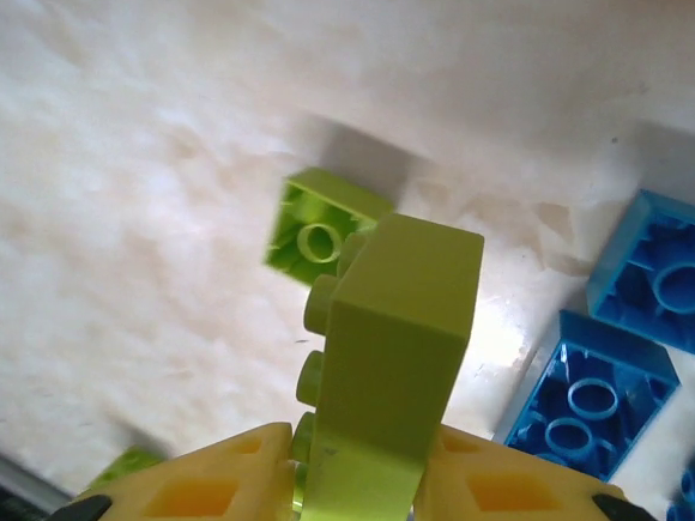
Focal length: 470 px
Guess how far the tabletop at (110, 214) is from the lens. Measure in millimeters.
Roughly 204 mm
Which has more distance from the camera: the long lime brick at (387, 371) or the small lime brick at (307, 228)?
The small lime brick
Which sits further from the lens, the point at (65, 495) or the point at (247, 143)?
The point at (65, 495)
For this image, determine the depth of the point at (143, 441). Measure in millimeters.
Roughly 260 mm
Less than 32 mm between the lens and the point at (277, 500)?
Nope
If I'm looking through this camera, how far away is the point at (378, 243)? Measure in millimeters.
Roughly 79 mm
